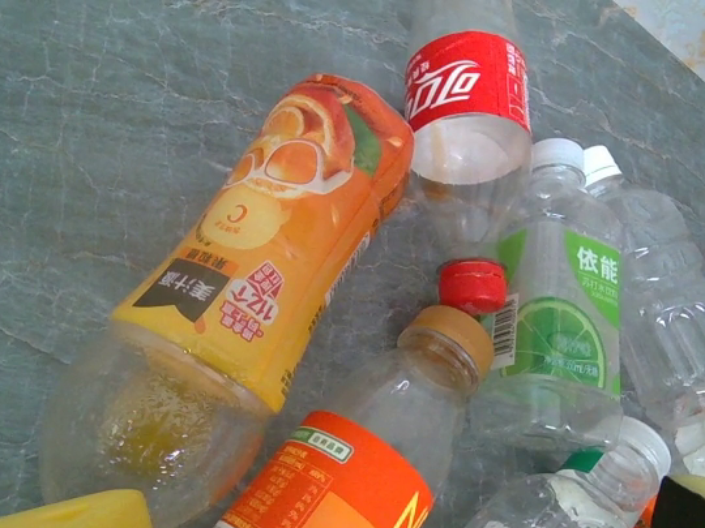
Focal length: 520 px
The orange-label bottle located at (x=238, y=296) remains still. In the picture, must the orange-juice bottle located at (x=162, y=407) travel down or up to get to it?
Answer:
up
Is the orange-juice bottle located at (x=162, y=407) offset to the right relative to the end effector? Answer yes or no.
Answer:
no
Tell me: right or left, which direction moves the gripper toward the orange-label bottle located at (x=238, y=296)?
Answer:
left
